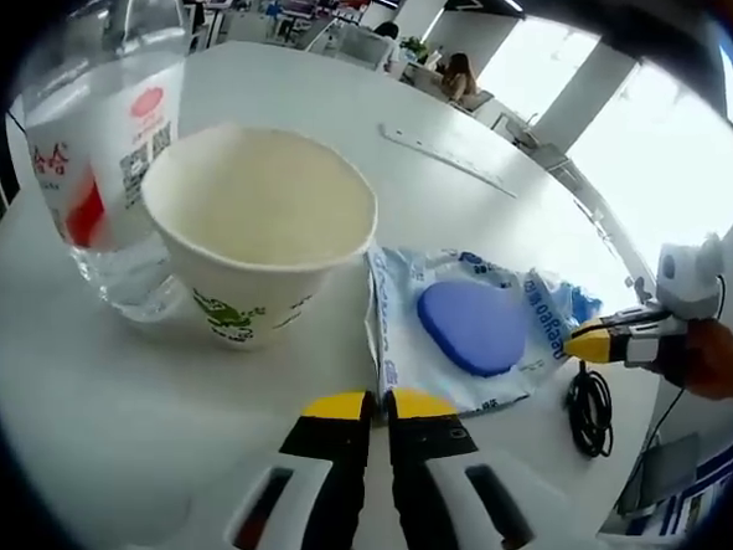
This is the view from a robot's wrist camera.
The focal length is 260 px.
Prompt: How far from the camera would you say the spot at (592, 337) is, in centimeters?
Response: approximately 15.7cm

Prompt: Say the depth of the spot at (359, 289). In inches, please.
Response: approximately 6.5in

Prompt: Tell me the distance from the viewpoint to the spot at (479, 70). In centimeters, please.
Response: approximately 308.1cm

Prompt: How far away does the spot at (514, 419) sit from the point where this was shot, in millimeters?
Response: approximately 149mm

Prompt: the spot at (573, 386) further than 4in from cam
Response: yes

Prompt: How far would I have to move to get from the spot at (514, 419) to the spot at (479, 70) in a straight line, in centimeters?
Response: approximately 492.8cm

